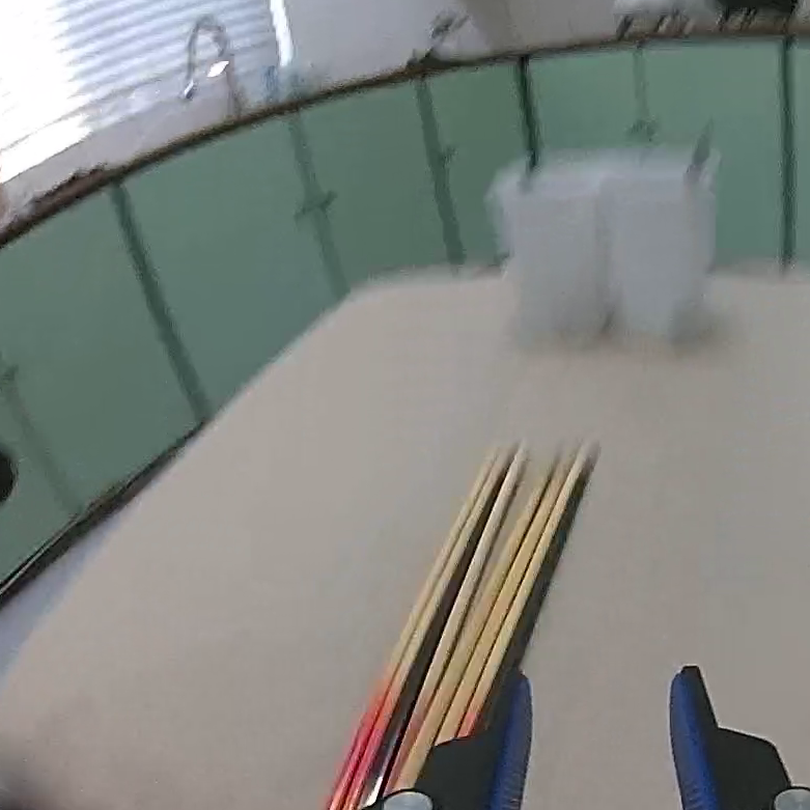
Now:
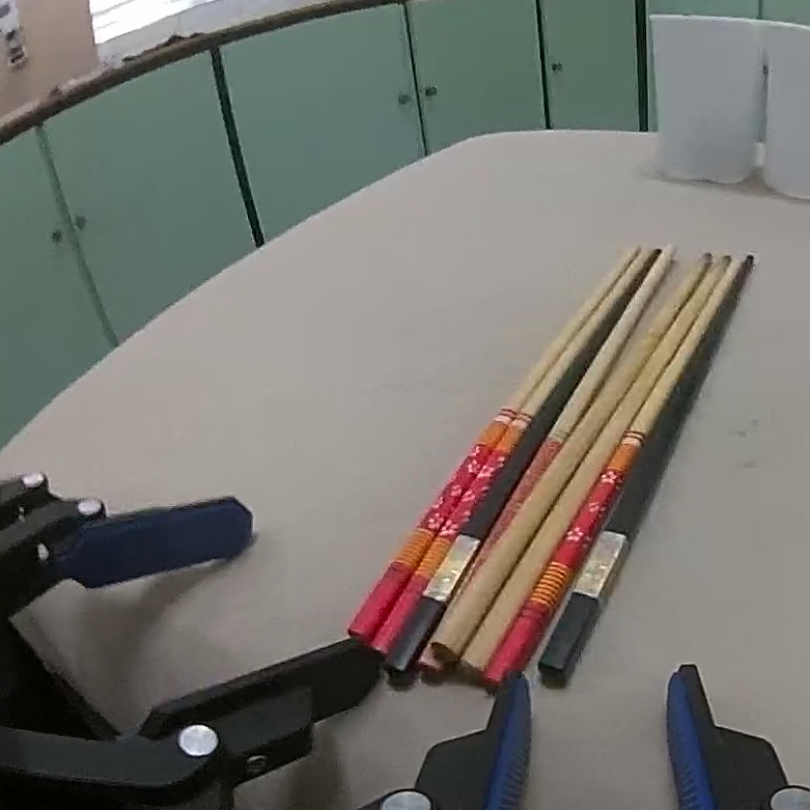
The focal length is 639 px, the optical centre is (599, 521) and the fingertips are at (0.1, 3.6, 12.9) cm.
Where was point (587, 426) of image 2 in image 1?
[454, 666]
